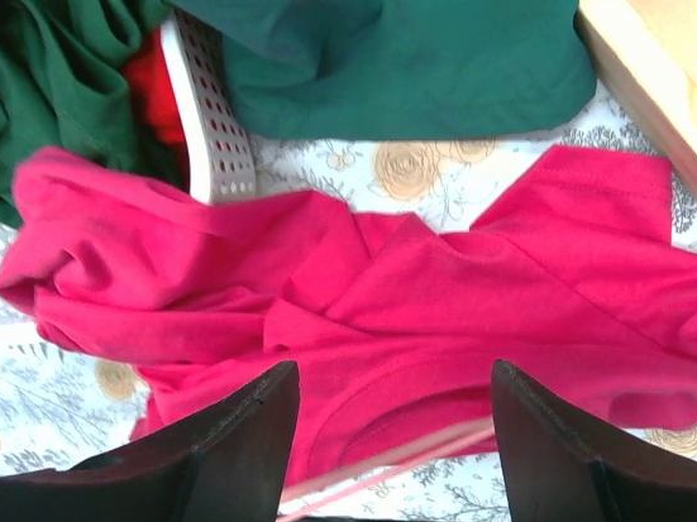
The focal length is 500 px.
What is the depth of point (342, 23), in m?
0.253
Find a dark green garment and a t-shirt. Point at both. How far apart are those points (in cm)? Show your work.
Dark green garment: at (318, 68), depth ≈ 26.5 cm
T-shirt: at (568, 285), depth ≈ 26.2 cm
Gap in the image plane ≈ 17.6 cm
Depth gap = 26.5 − 26.2 = 0.3 cm
Distance = √(gap in the image plane² + depth gap²) = √(17.6² + 0.3²) = 17.6 cm
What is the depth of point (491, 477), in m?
0.318
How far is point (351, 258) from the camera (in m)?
0.298
